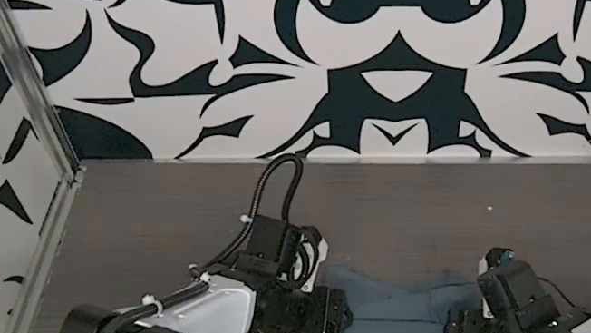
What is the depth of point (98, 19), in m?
1.06
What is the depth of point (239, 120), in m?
1.21
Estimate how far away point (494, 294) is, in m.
0.78
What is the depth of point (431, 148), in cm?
126.3
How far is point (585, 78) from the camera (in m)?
1.16
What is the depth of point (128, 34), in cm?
109.2
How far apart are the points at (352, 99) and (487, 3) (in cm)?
27.4
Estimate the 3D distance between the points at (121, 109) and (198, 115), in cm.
13.1
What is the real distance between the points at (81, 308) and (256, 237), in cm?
28.7
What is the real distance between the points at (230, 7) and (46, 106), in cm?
37.7
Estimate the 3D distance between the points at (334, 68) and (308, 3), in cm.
11.5
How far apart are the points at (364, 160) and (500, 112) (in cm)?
26.1
